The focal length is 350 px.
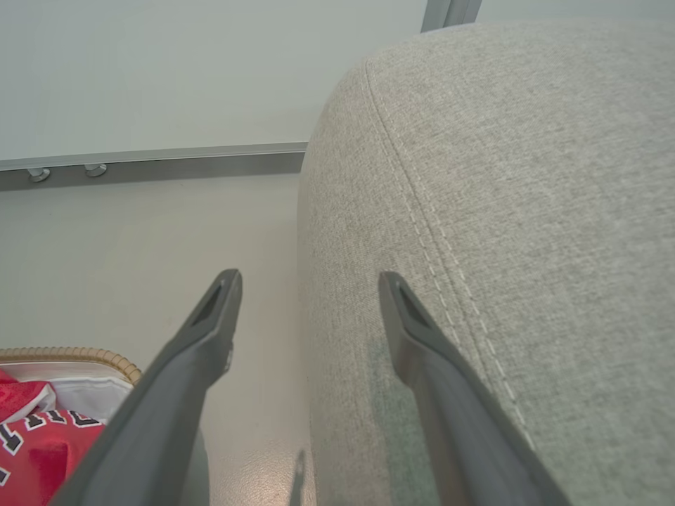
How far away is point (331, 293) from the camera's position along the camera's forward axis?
0.177 m

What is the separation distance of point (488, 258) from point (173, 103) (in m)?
0.522

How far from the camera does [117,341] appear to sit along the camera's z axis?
413mm

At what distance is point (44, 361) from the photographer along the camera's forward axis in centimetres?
26.0

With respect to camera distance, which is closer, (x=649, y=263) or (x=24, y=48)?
(x=649, y=263)

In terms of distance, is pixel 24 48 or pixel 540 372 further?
pixel 24 48

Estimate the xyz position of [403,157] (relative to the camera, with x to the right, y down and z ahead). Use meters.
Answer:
(0.030, -0.045, 0.166)

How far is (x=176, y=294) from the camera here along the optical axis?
1.514ft

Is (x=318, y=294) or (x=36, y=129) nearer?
(x=318, y=294)

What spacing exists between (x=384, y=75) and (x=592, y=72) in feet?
0.336

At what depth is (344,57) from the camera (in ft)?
1.606

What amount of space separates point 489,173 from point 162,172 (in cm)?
62.4

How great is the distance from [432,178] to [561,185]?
0.045 meters

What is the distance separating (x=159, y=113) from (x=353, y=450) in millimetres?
538

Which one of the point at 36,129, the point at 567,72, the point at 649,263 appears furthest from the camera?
the point at 36,129

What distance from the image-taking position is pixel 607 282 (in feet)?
0.353

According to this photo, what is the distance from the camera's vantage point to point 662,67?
17.4 cm

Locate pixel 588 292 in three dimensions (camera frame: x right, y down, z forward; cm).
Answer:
(7.3, 1.2, 10.8)

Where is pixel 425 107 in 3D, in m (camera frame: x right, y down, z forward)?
(0.043, -0.072, 0.177)

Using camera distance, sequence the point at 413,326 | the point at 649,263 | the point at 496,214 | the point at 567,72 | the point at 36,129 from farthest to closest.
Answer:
1. the point at 36,129
2. the point at 567,72
3. the point at 496,214
4. the point at 649,263
5. the point at 413,326

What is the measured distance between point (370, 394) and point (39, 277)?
0.557m

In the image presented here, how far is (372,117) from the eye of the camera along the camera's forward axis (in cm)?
19.5

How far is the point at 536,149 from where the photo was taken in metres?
0.143
